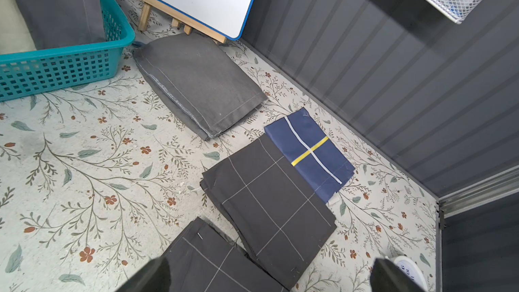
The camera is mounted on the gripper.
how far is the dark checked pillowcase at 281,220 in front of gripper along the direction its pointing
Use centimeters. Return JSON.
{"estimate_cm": 25.9}
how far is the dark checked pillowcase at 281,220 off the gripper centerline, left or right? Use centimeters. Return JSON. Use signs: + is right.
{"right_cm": 1.3}
